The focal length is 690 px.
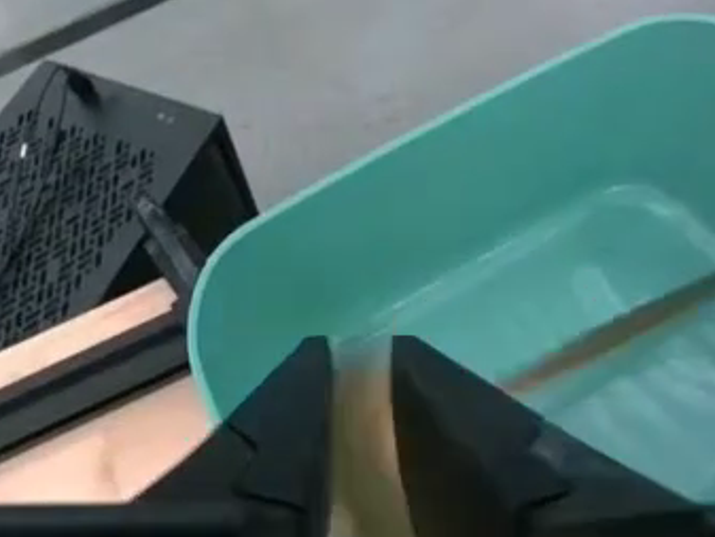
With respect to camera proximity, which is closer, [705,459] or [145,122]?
[705,459]

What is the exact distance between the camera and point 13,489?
0.823ft

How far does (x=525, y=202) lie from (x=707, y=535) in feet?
0.788

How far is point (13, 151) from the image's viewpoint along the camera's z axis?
69.7 centimetres

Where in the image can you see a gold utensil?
(370, 495)

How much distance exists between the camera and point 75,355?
261 millimetres

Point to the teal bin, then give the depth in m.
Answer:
[609, 319], 0.265 m

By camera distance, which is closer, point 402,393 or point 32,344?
point 402,393

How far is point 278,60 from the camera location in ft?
5.040

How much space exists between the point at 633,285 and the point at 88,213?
531mm

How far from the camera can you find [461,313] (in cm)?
27.0

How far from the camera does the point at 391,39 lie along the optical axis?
60.34 inches

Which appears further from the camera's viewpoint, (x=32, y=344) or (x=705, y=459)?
(x=32, y=344)

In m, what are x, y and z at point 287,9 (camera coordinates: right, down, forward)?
(-0.168, -0.616, 1.607)

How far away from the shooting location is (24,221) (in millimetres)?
655

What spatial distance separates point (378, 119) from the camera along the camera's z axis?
4.701 feet

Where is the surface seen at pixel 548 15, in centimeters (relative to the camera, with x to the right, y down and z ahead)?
(41.3, -55.1, 151.8)

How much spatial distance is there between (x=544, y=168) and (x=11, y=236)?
1.853ft

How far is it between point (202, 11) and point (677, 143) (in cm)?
156.6
